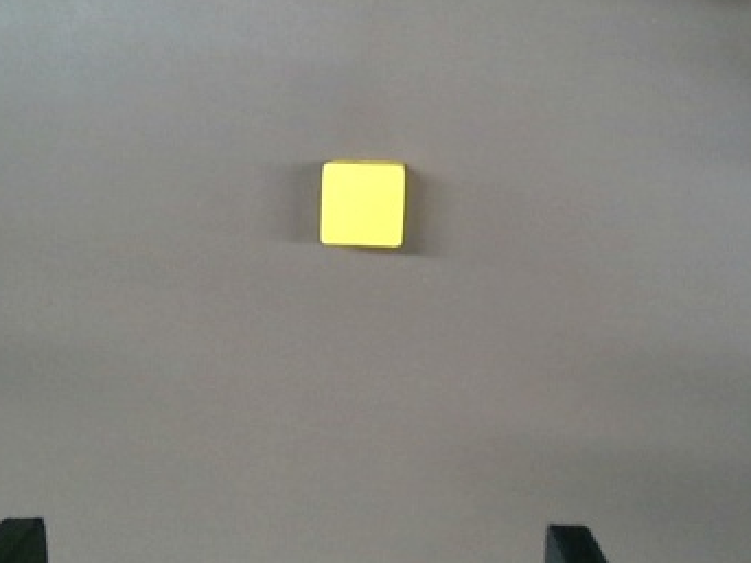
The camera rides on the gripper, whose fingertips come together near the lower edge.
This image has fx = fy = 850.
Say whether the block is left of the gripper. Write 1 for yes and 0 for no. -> 0
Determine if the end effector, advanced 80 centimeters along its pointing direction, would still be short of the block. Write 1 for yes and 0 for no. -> 0
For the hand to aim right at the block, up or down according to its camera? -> up
